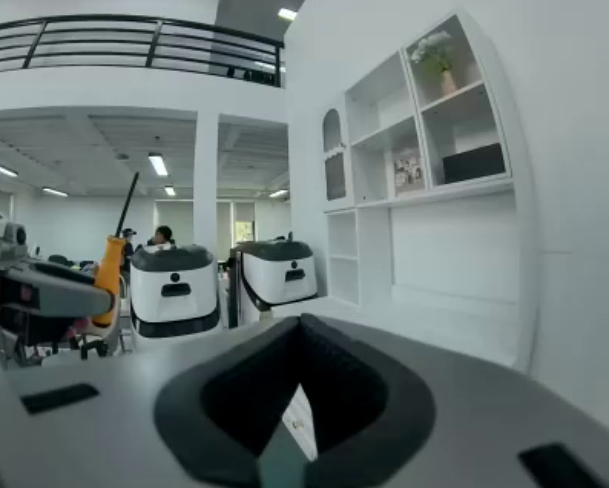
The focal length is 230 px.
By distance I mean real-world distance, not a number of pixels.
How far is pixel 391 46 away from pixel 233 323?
2.139 meters

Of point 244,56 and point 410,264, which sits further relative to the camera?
point 244,56

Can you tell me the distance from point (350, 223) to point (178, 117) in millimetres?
1929

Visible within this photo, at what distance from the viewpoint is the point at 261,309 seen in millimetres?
1501

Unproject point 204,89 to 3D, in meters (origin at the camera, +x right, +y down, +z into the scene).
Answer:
(-0.985, -1.473, 1.836)

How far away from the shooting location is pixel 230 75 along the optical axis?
2.179 m

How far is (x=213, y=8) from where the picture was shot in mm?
2133

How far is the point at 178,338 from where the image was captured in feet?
3.879

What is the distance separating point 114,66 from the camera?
138.6cm

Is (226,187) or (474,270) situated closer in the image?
(474,270)

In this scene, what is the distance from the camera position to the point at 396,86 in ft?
3.215

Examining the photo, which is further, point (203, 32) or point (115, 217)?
point (115, 217)

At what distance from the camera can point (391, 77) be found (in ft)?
2.984

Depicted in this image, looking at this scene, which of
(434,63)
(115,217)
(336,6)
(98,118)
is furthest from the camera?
(115,217)

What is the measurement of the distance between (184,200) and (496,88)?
5857 millimetres

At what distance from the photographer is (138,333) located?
1114 mm

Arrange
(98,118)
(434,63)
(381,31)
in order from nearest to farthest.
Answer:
(434,63)
(381,31)
(98,118)

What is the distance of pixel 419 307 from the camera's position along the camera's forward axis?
1018 millimetres

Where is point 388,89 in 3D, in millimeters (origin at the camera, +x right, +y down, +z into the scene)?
(454, -799, 1012)

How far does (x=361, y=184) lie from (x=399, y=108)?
1.553 feet

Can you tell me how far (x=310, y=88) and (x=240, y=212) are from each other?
12.779 ft

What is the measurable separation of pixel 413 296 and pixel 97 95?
9.325ft

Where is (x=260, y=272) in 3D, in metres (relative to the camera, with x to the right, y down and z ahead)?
(-0.294, 0.192, 1.537)
